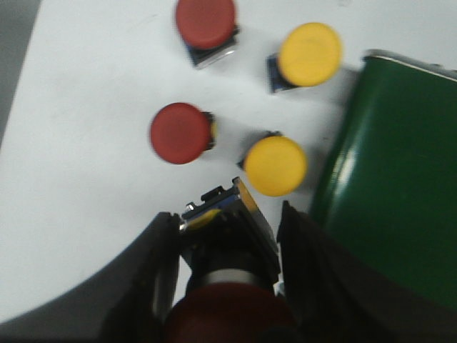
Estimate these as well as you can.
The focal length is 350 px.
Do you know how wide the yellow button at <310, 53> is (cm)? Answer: 3.8 cm
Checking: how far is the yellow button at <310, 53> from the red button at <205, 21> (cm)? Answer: 6.7 cm
